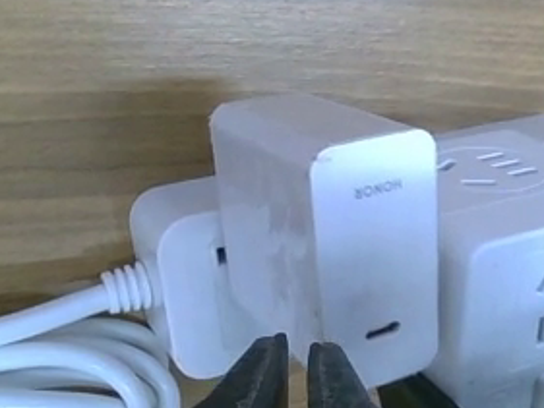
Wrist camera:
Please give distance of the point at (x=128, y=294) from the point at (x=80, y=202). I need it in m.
around 0.03 m

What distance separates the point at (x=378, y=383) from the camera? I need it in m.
around 0.11 m

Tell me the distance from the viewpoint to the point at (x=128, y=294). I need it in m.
around 0.21 m

